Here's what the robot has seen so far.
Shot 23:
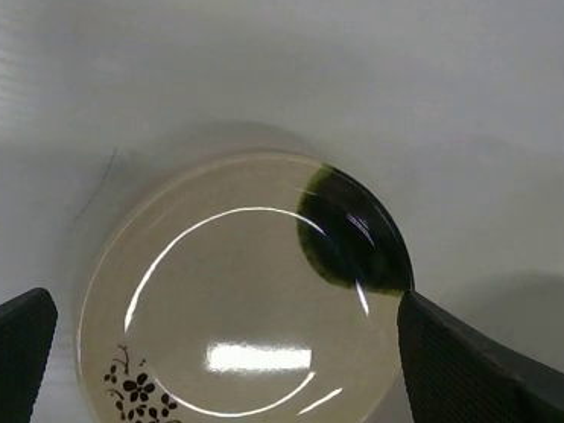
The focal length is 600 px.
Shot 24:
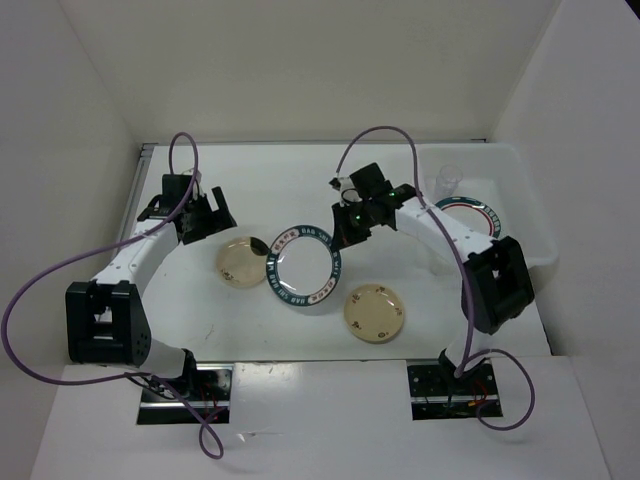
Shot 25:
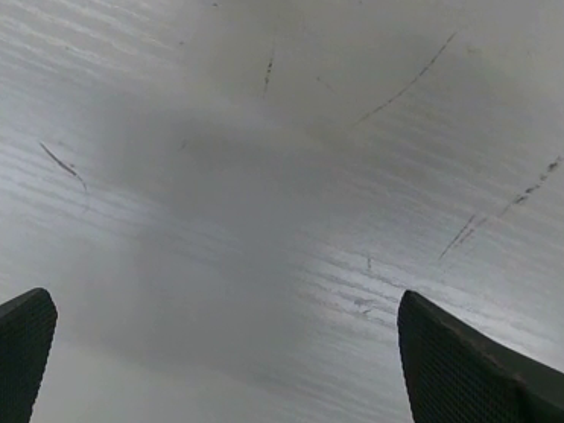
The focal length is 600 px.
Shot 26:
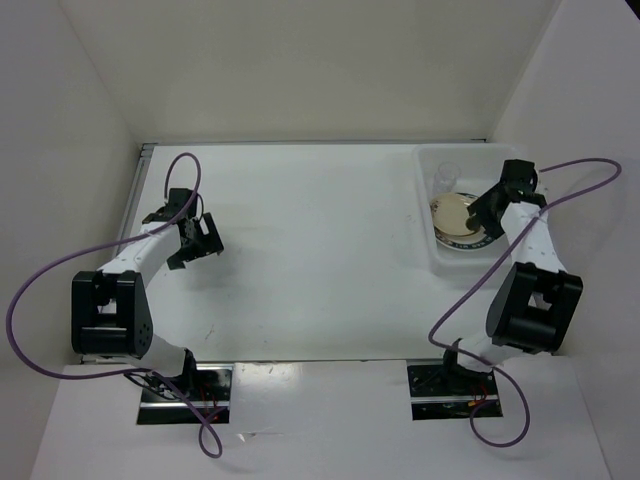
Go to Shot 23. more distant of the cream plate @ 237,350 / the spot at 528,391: cream plate @ 237,350
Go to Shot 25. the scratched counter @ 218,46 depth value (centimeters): 17
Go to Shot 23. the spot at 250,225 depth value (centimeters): 25
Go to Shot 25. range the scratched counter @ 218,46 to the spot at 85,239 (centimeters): 7
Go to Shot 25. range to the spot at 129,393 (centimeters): 21
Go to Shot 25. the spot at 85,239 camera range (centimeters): 19
